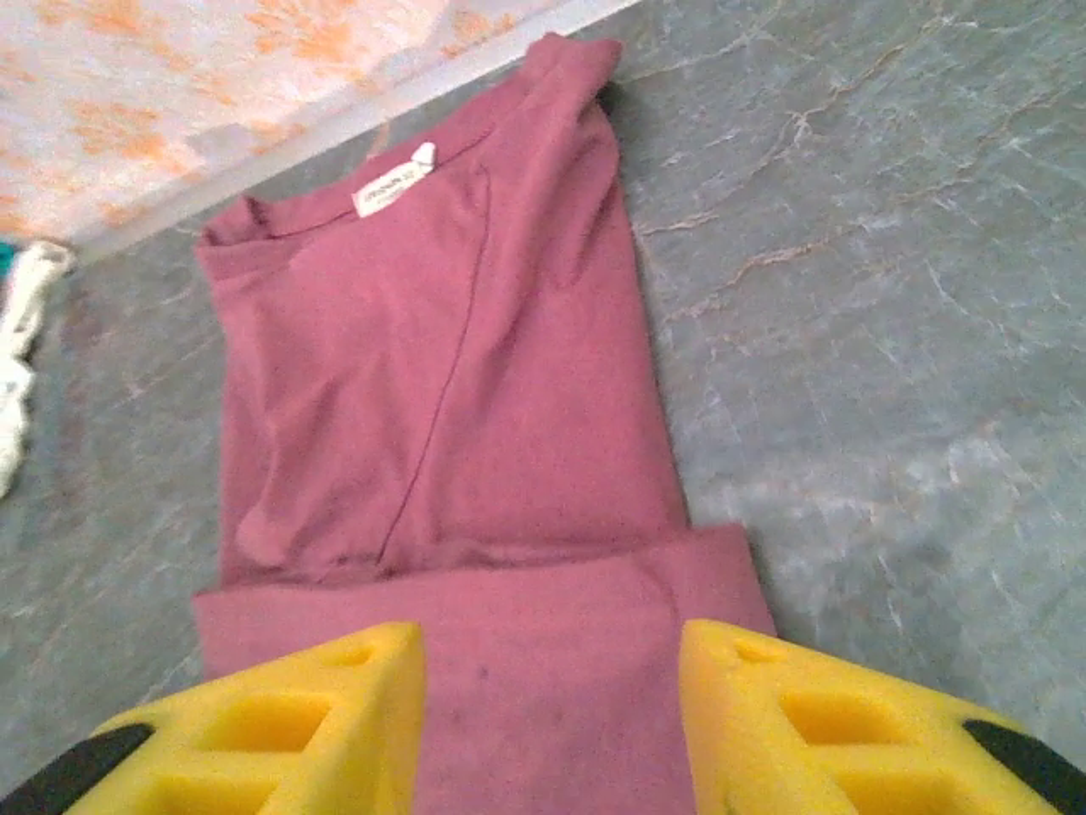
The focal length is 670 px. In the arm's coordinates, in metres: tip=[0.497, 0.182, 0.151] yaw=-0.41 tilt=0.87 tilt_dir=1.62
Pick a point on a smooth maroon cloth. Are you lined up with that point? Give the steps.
Smooth maroon cloth: pixel (447, 450)
Spot straight below the gripper: (747, 625)
Offset right in the picture: about -0.108 m
Offset up in the picture: about 0.064 m
Picture right, in the arm's axes = (cos(yaw), sin(yaw)) = (cos(-0.41), sin(-0.41)) = (0.917, -0.399)
Picture up, in the arm's axes = (-sin(yaw), cos(yaw)) = (0.399, 0.917)
Move = offset right * picture right + offset up * picture up = -0.108 * (0.917, -0.399) + 0.064 * (0.399, 0.917) = (-0.073, 0.102) m
Goal = tip + move = (0.497, 0.182) + (-0.073, 0.102) = (0.424, 0.284) m
Distance to move = sqrt((-0.073)^2 + 0.102^2) = 0.125 m
Lined up (within 0.02 m)? 0.125 >= 0.02, so no
